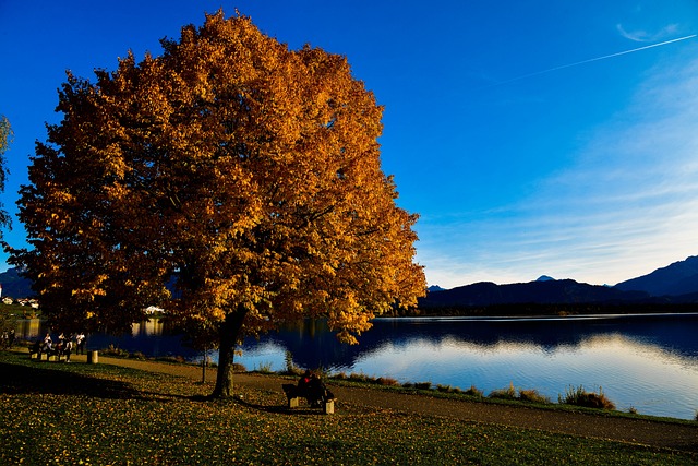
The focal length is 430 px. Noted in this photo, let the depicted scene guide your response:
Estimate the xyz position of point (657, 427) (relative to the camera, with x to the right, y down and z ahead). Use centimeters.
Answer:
(1355, 854, 1883)

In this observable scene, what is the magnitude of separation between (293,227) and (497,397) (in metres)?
18.1

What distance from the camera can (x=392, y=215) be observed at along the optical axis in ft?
56.5

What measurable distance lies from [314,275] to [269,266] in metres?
1.70

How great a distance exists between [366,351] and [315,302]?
1836 inches

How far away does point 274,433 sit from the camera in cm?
1409

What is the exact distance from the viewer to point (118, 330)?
54.3ft

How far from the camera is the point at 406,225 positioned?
63.5 feet

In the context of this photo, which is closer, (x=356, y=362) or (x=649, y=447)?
(x=649, y=447)

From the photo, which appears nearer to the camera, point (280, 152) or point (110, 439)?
point (110, 439)

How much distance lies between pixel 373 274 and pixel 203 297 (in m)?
6.30

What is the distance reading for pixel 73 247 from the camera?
1464cm

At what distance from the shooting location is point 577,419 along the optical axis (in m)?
19.9

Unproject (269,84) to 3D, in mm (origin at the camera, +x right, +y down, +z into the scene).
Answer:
(-2846, -5339, 15414)

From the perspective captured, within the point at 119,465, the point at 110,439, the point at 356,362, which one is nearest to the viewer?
the point at 119,465

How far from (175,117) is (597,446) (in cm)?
1879

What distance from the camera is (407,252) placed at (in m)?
18.5

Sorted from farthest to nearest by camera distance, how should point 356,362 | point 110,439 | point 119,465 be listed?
point 356,362 → point 110,439 → point 119,465

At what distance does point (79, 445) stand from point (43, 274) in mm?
5743

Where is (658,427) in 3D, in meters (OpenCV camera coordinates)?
(13.59, 8.54, 18.83)

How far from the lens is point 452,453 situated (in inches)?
505

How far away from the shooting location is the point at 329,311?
53.7 ft
